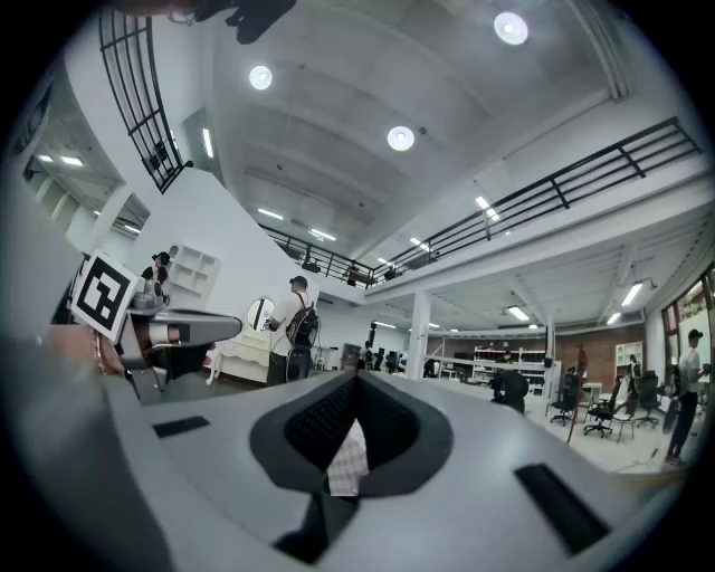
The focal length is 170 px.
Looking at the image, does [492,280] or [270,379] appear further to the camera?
[492,280]

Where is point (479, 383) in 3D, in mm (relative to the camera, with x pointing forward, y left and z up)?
(5562, -4939, -3964)

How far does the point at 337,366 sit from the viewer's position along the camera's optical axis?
19.047 ft

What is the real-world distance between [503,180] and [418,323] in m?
5.25

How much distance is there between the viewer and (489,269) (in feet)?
6.69

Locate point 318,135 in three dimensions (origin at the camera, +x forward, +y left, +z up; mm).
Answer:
(4046, 1254, 4643)

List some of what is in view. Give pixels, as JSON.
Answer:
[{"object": "checked cloth", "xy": [348, 461]}]

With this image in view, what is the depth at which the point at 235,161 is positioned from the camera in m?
4.63

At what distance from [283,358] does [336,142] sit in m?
5.82

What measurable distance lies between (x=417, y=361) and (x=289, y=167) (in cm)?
713.6

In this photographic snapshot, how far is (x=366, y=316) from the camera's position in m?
6.80

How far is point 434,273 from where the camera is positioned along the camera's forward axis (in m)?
2.99

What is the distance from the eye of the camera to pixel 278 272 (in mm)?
3064

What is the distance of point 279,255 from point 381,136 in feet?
14.29

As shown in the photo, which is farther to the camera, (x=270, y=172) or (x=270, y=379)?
(x=270, y=172)

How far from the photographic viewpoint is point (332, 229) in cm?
790.8

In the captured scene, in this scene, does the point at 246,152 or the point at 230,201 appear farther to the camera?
the point at 246,152

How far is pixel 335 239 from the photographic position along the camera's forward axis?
8.58 metres
